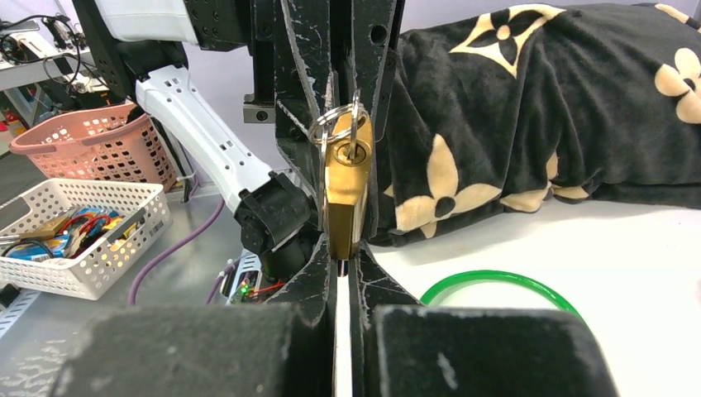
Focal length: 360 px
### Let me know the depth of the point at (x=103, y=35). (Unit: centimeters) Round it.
39 centimeters

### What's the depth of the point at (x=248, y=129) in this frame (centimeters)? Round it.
76 centimeters

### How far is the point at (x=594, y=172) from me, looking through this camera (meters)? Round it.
0.49 meters

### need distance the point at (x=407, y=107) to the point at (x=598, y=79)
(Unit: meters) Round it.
0.25 meters

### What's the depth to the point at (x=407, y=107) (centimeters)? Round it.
47 centimeters

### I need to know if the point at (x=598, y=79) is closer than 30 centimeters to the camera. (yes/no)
no

